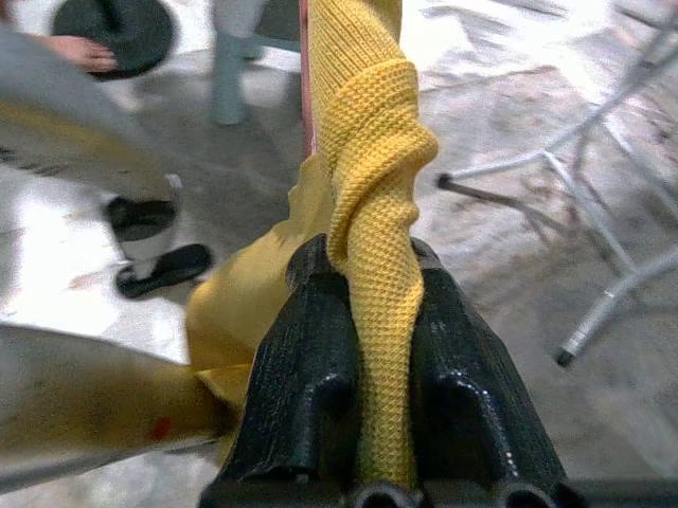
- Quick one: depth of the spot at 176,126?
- 96.8 cm
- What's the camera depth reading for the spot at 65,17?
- 100.1 cm
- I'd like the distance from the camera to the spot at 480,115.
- 113.3 cm
